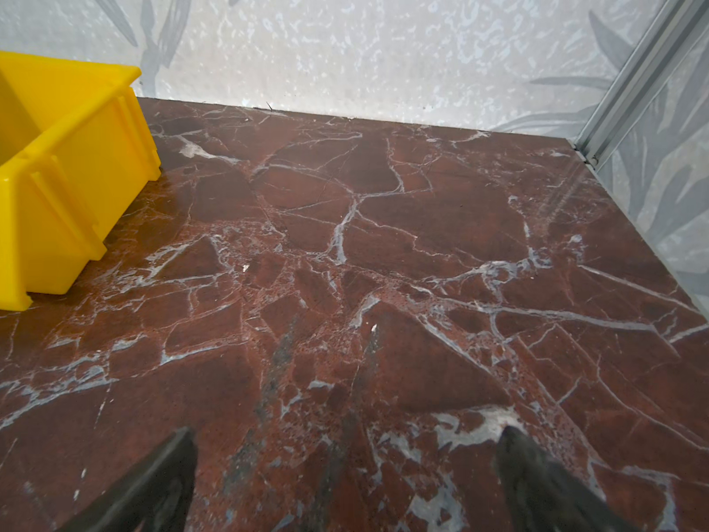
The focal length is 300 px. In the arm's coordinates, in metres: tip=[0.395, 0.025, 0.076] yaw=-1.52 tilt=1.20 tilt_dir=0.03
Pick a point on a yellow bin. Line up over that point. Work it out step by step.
Yellow bin: at (42, 150)
Spot straight below the gripper: (331, 479)
Error right in the picture ≈ -0.162 m
Error up in the picture ≈ 0.128 m
Picture right, in the arm's axes = (cos(yaw), sin(yaw)) = (cos(-1.52), sin(-1.52)) = (0.051, -0.999)
Picture up, in the arm's axes = (-sin(yaw), cos(yaw)) = (0.999, 0.051)
Move = error right × picture right + error up × picture up = -0.162 × (0.051, -0.999) + 0.128 × (0.999, 0.051) = (0.120, 0.168) m
Target = tip + move = (0.395, 0.025) + (0.120, 0.168) = (0.515, 0.193) m
Length of the move = √(0.120² + 0.168²) = 0.206 m
Lined up already (within 0.02 m)? 0.206 ≥ 0.02, so no
